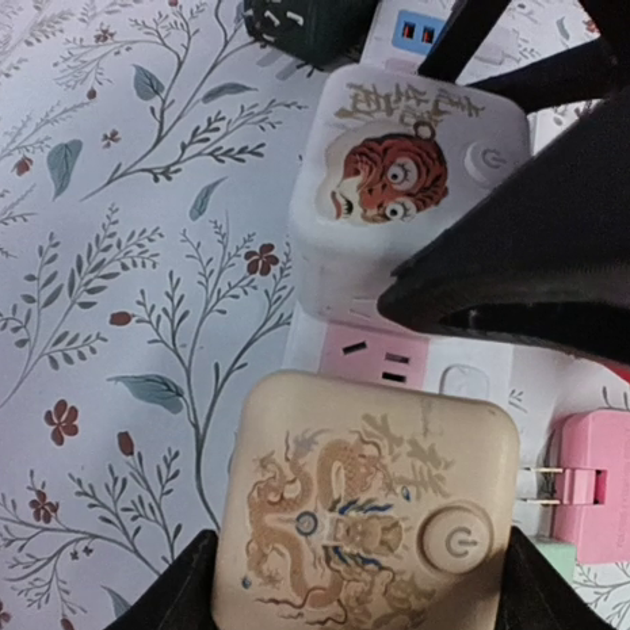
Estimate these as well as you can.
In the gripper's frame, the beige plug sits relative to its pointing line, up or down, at 2.0 cm up.
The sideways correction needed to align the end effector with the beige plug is 0.2 cm to the right.
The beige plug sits 7.7 cm from the camera.
